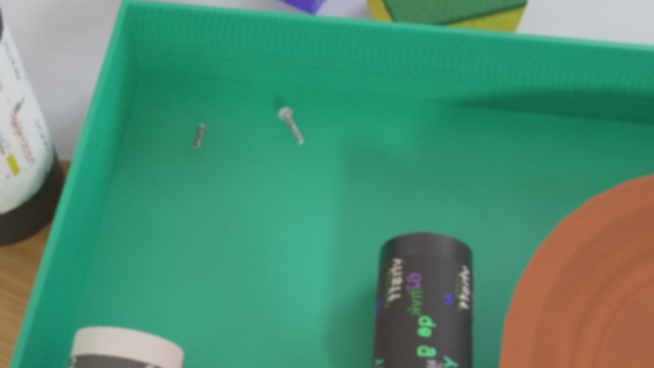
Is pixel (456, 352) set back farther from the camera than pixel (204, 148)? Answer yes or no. No
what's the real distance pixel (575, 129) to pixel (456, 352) 8.9 in
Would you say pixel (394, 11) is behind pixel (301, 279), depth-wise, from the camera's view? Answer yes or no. Yes
